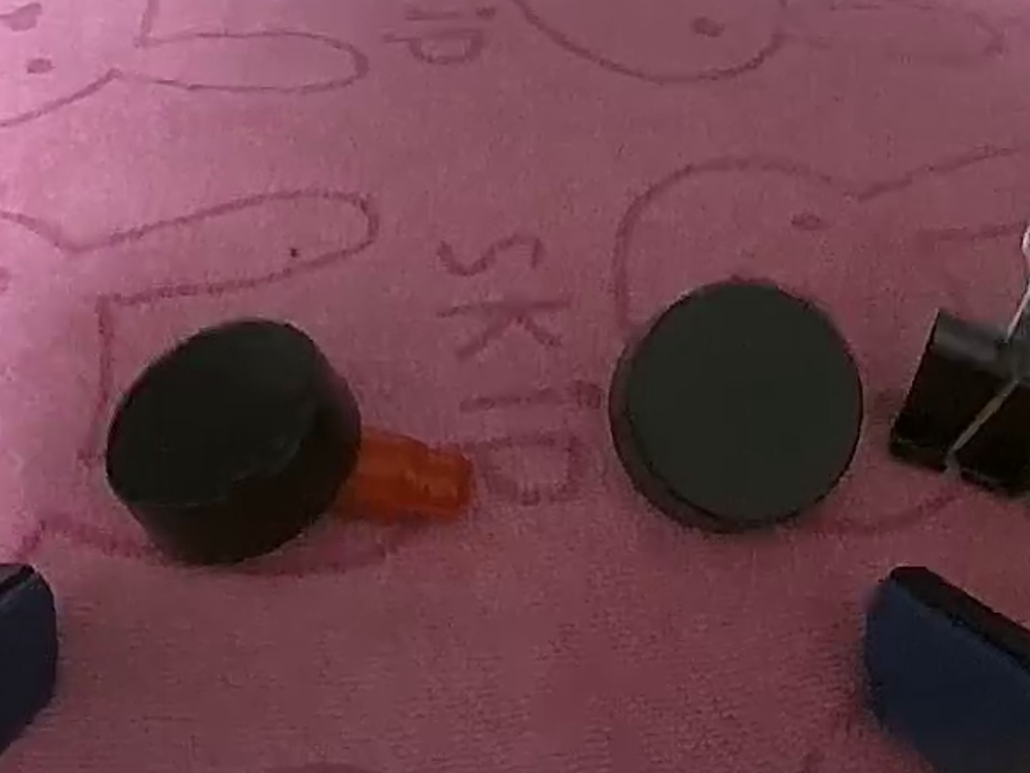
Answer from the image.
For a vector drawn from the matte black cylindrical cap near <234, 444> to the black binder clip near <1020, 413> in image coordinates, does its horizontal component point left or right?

right

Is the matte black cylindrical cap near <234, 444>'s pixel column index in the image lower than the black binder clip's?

yes

